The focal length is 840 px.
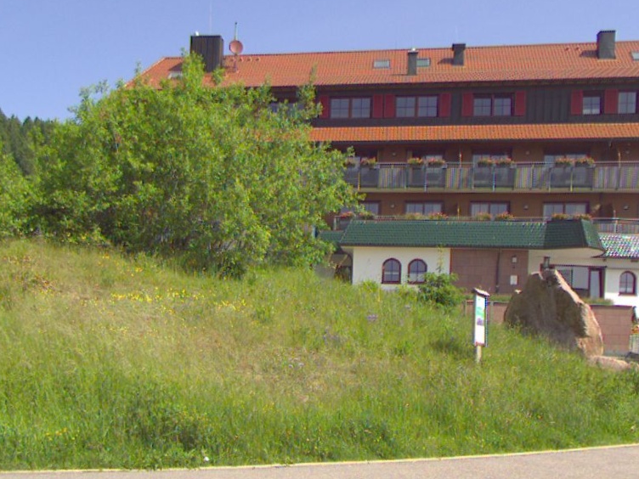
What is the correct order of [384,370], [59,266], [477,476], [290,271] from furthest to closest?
[290,271] → [59,266] → [384,370] → [477,476]

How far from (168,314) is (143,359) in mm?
3785

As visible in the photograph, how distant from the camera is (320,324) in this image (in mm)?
14669

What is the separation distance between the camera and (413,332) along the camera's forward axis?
16.0 meters

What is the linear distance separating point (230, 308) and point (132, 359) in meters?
4.64

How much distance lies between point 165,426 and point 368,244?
3506 cm

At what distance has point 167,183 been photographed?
64.2ft

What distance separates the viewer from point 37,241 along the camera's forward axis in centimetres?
1761

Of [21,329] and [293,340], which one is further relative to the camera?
[293,340]

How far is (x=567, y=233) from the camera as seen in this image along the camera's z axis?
4127 cm

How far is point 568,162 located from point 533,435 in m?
43.4

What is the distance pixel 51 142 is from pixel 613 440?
13687 mm

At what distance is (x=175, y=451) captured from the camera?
8.34m

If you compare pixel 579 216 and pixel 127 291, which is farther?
pixel 579 216

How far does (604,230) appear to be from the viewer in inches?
1827

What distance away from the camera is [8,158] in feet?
63.9

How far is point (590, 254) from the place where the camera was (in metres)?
46.5

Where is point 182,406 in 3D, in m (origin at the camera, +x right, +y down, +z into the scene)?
(-1.48, 1.73, 8.83)

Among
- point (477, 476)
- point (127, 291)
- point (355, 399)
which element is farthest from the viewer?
point (127, 291)

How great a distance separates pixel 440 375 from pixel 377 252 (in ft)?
104

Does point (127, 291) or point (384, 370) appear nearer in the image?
point (384, 370)

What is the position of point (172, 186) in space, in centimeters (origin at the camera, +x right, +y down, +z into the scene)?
(-338, -118, 1923)

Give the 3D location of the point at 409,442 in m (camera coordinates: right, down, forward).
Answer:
(1.05, 2.31, 10.00)
